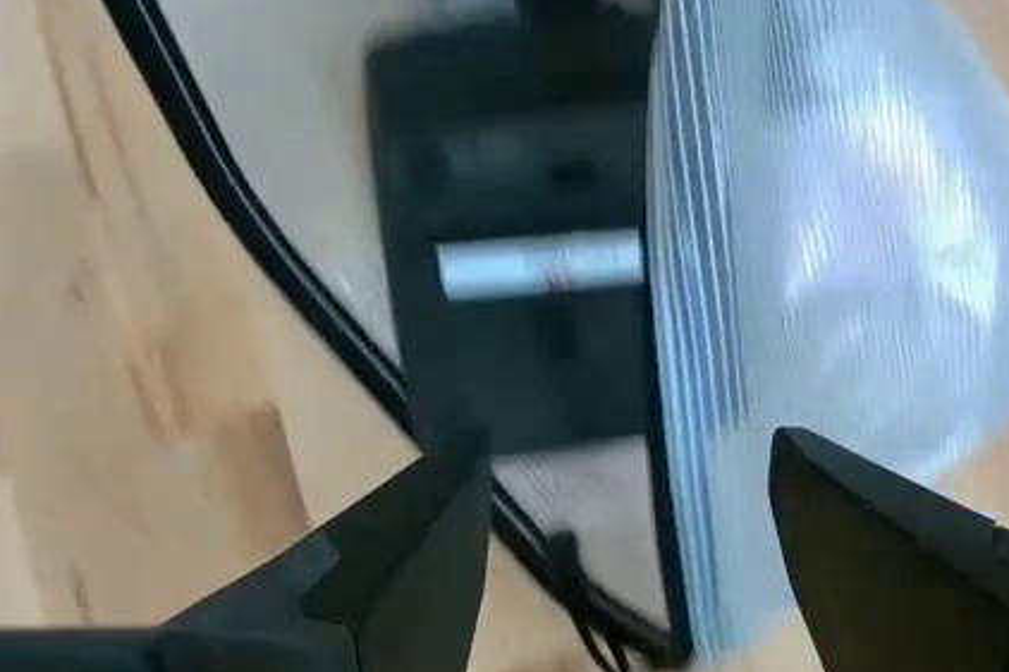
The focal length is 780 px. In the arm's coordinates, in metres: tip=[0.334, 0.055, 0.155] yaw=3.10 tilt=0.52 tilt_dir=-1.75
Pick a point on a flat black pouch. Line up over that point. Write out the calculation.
Flat black pouch: at (522, 280)
Spot straight below the gripper: (561, 458)
Offset right in the picture: about -0.014 m
Offset up in the picture: about 0.059 m
Picture right, in the arm's axes = (cos(yaw), sin(yaw)) = (cos(3.10), sin(3.10)) = (-0.999, 0.042)
Picture up, in the arm's axes = (-sin(yaw), cos(yaw)) = (-0.042, -0.999)
Move = offset right * picture right + offset up * picture up = -0.014 * (-0.999, 0.042) + 0.059 * (-0.042, -0.999) = (0.012, -0.060) m
Goal = tip + move = (0.334, 0.055) + (0.012, -0.060) = (0.346, -0.005) m
Distance to move = sqrt(0.012^2 + (-0.060)^2) = 0.061 m
Lined up already (within 0.02 m)? 0.061 >= 0.02, so no
